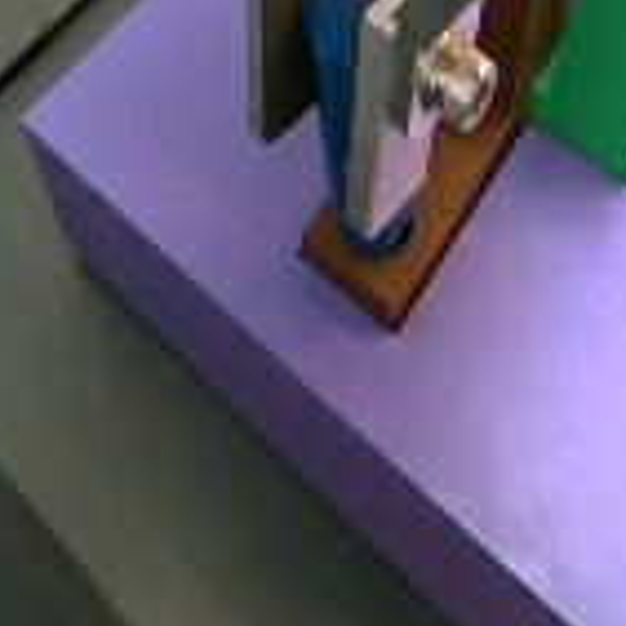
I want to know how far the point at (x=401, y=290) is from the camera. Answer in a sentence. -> It's about 18.1 centimeters away.
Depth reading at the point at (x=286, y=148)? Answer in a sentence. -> I'd estimate 21.5 centimeters.
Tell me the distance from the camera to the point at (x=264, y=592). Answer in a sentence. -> That's 21.2 centimeters.
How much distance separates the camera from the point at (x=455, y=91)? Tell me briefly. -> Approximately 11.6 centimeters.
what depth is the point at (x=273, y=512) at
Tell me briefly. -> Close to 22.2 centimeters.
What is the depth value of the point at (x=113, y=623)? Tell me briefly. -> About 20.3 centimeters.
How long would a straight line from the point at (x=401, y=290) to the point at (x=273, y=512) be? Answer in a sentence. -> It's about 7.5 centimeters.
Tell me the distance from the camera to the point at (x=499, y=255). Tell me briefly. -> Looks like 19.7 centimeters.
